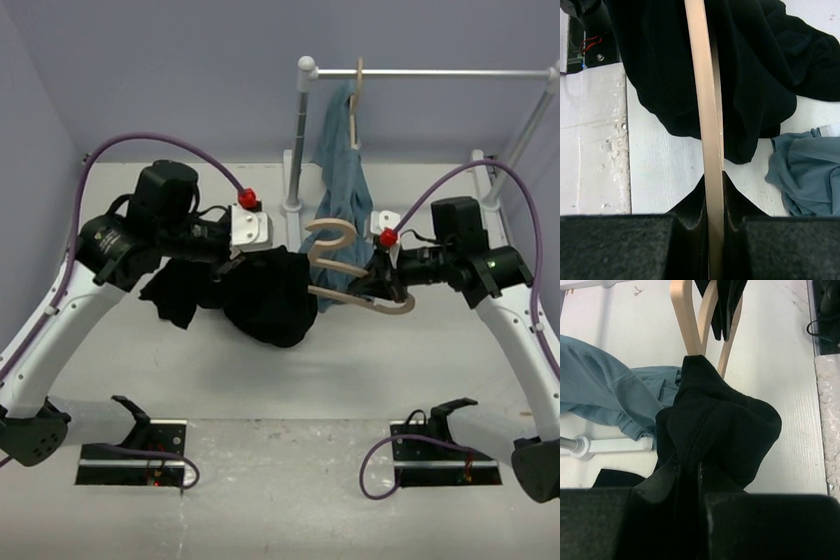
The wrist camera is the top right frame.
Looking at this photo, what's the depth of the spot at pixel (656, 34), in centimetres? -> ~14.3 centimetres
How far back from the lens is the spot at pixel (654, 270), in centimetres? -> ~3.6 centimetres
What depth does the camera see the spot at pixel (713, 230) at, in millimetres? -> ~87 millimetres
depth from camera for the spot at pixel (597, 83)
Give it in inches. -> ~19.2 inches
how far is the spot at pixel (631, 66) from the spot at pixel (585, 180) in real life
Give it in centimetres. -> ~32.7 centimetres
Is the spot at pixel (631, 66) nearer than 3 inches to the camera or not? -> no
